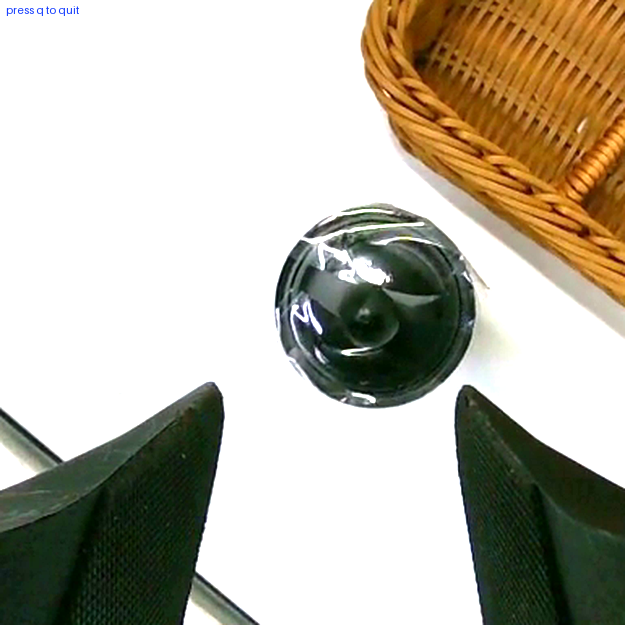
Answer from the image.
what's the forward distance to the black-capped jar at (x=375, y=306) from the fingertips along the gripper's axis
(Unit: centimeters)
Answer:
3.7 centimeters
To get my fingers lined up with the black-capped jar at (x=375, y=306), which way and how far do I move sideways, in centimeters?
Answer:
Right by 1.0 centimeters
